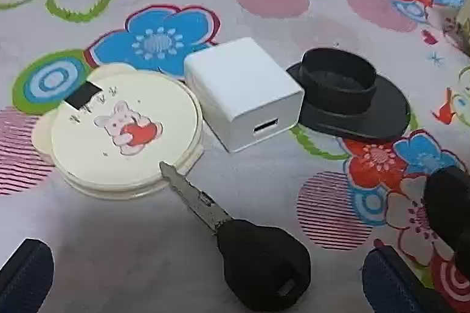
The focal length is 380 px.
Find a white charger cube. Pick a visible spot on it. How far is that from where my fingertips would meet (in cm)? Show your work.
Where the fingertips would meet: at (204, 233), depth ≈ 13.1 cm
White charger cube: at (250, 99), depth ≈ 15.7 cm
Ahead = object depth − fingertip depth = 15.7 − 13.1 = 2.6 cm
Right of the fingertips ≈ 1.9 cm
Down from the fingertips ≈ -5.0 cm
Straight-line distance = √(ahead² + right² + down²) = √(2.6² + 1.9² + (-5.0)²) = 5.9 cm
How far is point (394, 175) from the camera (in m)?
0.156
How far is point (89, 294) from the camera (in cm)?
12.5
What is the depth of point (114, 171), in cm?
15.2
